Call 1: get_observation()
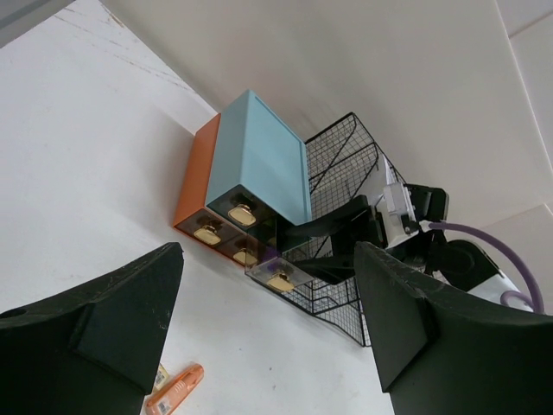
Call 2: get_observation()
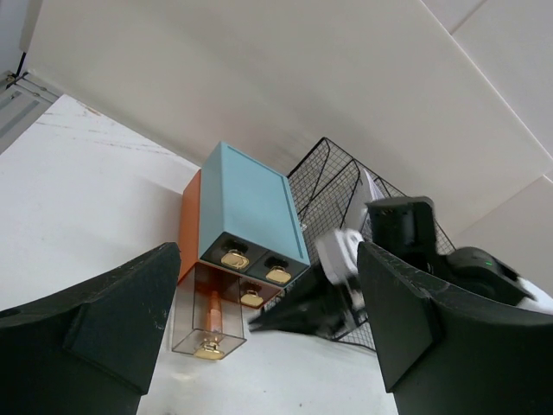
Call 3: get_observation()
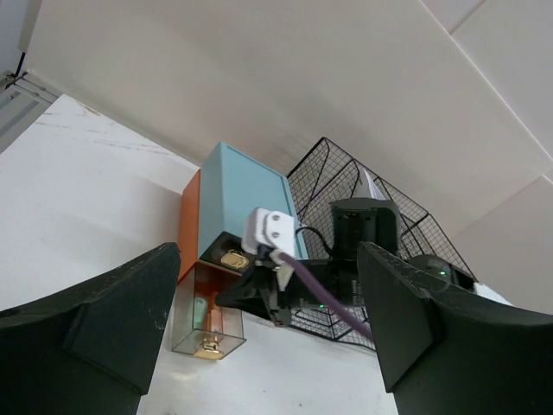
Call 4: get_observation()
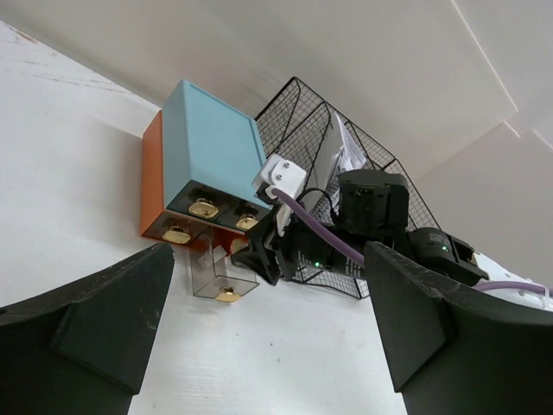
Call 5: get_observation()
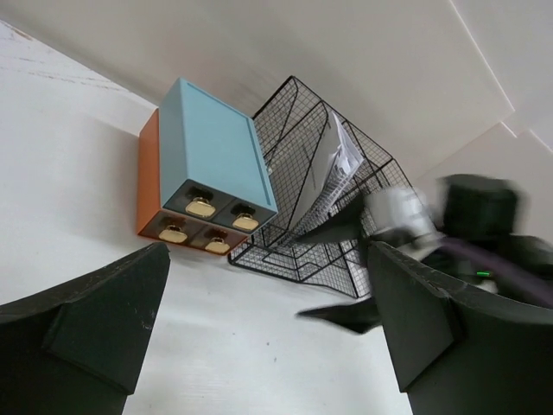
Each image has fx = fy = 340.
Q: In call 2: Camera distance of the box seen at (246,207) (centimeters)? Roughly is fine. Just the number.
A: 53
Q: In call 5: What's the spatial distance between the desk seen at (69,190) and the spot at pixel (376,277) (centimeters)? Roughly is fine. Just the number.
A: 47
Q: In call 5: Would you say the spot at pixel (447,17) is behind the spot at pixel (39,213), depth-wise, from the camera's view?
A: Yes
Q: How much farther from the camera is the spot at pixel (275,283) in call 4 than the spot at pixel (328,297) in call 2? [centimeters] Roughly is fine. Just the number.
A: 12
